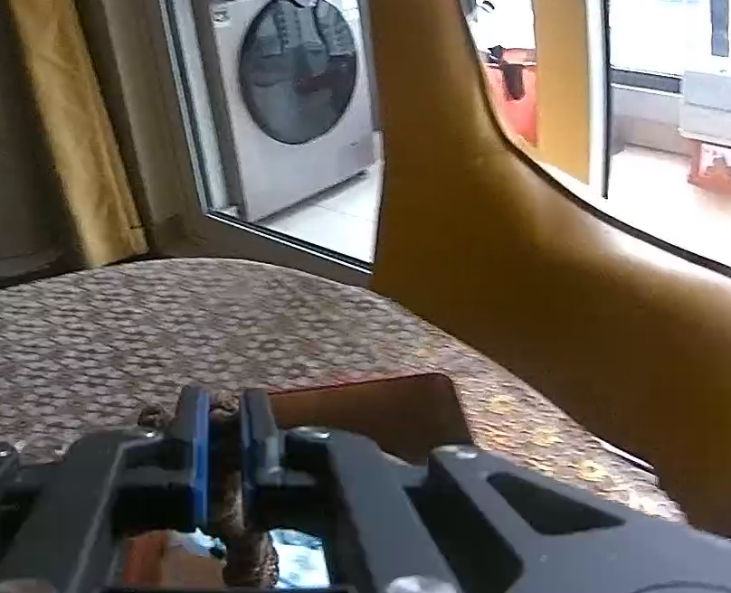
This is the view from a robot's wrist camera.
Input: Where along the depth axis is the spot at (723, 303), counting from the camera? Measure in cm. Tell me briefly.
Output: Along the camera's viewing axis, the spot at (723, 303) is 66.1 cm out.
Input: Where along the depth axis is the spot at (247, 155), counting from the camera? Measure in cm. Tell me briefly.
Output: Looking through the camera, the spot at (247, 155) is about 197.8 cm away.
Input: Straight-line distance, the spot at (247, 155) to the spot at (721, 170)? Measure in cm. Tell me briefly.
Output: Measured point to point, the spot at (247, 155) and the spot at (721, 170) are 156.9 cm apart.
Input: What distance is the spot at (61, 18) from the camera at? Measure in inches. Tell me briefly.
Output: In camera coordinates, the spot at (61, 18) has a depth of 59.2 in.
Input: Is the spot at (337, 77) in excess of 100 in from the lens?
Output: no
